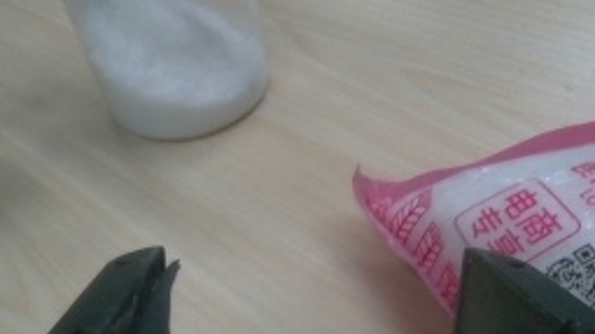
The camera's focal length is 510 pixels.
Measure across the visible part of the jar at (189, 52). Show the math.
Physical span ≈ 7.5 cm
Opposite edges: (87, 52), (264, 52)
Apparent span = 264 − 87 = 177 px
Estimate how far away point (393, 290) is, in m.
0.168
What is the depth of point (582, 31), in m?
0.245
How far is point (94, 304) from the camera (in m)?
0.066
